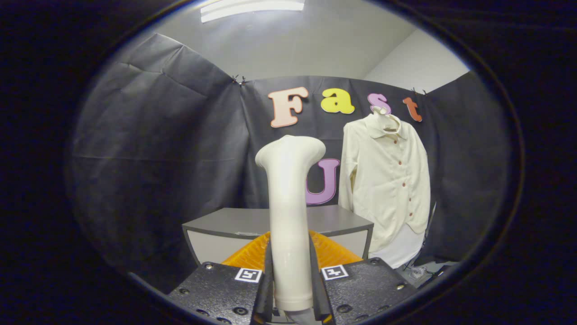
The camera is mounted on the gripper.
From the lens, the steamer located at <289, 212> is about 5 inches away.
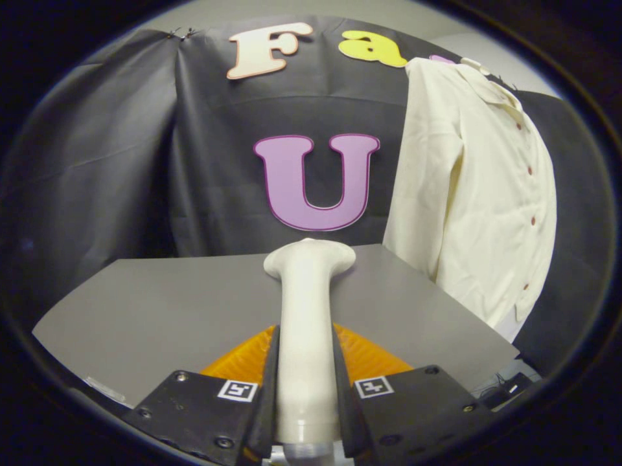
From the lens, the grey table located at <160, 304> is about 7 inches away.
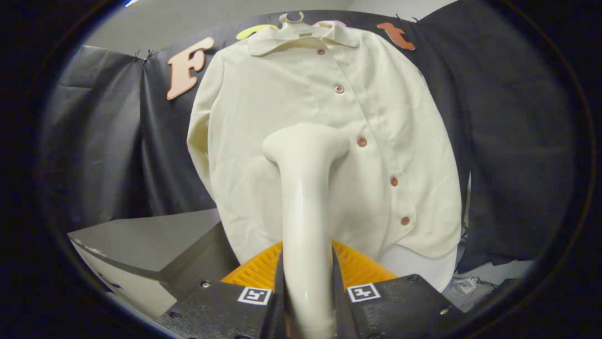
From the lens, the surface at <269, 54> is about 10 inches away.
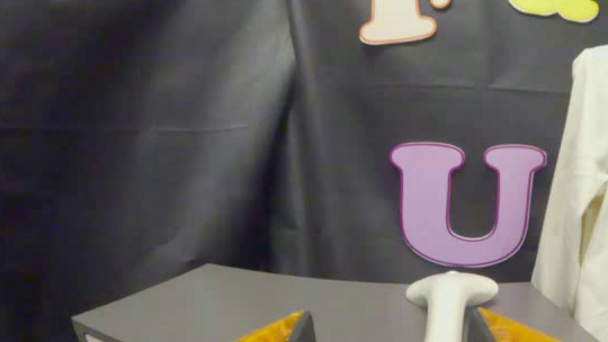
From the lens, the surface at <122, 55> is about 19 inches away.
